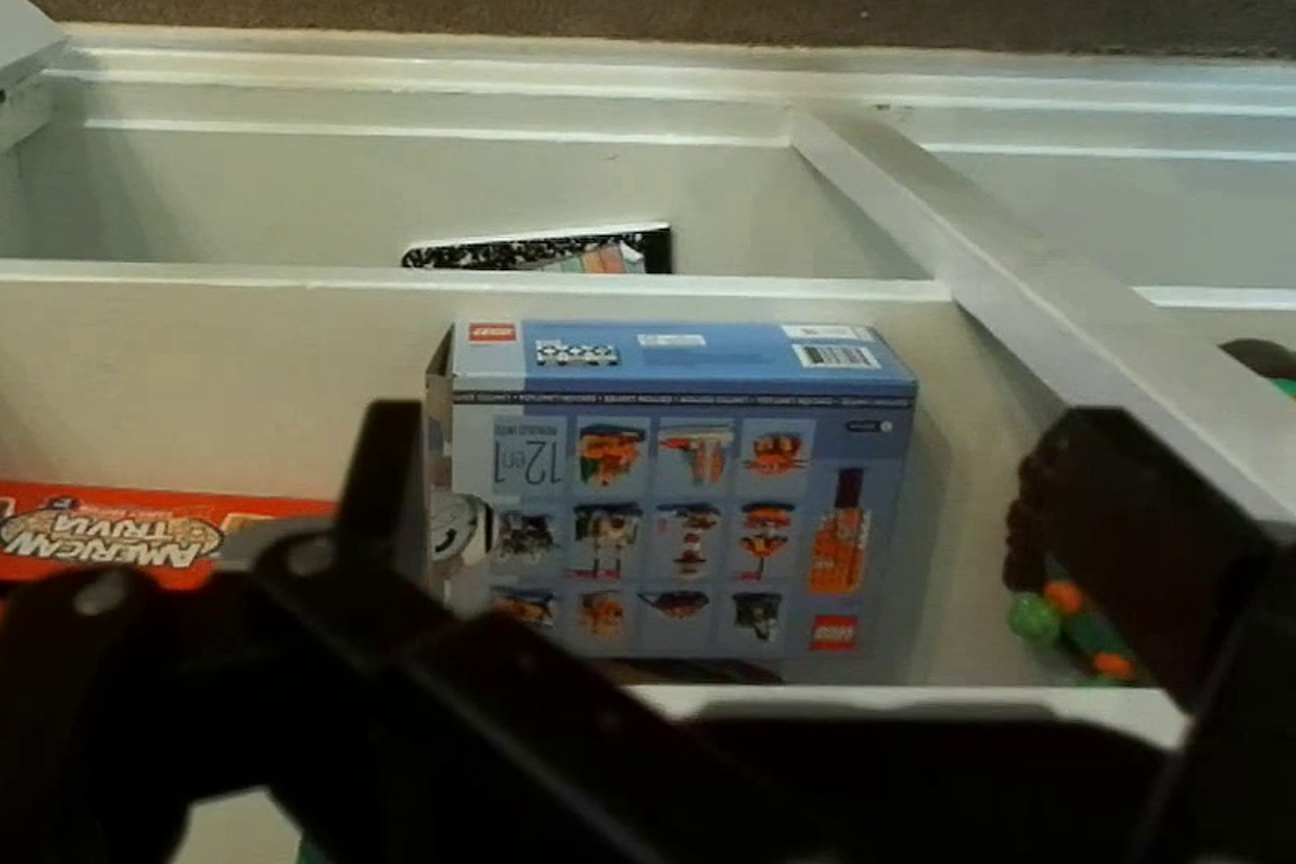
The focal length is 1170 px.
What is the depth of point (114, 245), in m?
0.795
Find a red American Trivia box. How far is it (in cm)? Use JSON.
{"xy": [72, 530], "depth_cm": 50.6}
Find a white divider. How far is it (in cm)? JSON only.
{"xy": [1082, 316], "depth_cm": 42.4}
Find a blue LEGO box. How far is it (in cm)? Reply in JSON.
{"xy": [714, 506], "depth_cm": 48.5}
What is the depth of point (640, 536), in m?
0.489
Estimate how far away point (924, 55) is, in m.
0.858
